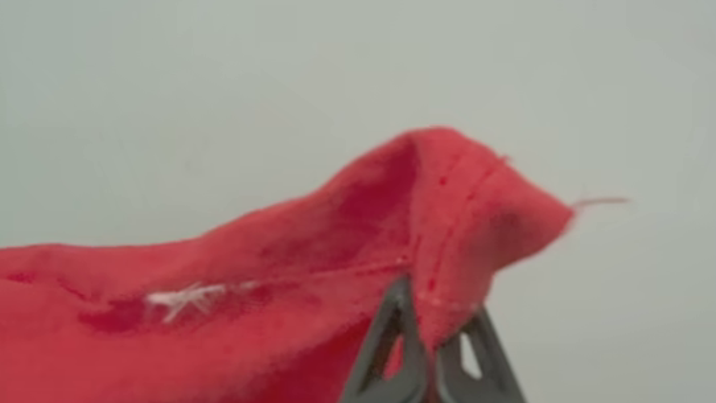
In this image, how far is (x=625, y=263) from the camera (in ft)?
1.496

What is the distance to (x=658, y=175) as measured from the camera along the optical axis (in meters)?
0.434

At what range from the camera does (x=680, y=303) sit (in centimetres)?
44.3

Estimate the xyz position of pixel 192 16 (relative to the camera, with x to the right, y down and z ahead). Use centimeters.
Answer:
(-14.3, -16.0, 59.2)

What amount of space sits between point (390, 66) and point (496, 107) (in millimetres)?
91

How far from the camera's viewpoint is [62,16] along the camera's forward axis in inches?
26.04

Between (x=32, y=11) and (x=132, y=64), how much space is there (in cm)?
13.2

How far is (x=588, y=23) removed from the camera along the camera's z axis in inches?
17.27

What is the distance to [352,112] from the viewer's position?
0.537 m

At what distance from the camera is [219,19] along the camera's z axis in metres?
0.578

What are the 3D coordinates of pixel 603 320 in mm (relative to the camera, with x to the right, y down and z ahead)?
(187, 90, 473)

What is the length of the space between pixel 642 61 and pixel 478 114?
12.1 centimetres

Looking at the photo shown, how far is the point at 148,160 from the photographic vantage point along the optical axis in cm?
65.2

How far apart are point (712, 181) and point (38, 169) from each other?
657mm

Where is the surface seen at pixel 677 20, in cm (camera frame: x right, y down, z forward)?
(20.8, -11.9, 41.2)

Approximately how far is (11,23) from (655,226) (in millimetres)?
643

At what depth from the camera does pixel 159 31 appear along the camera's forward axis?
0.612 m

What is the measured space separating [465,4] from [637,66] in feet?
0.430
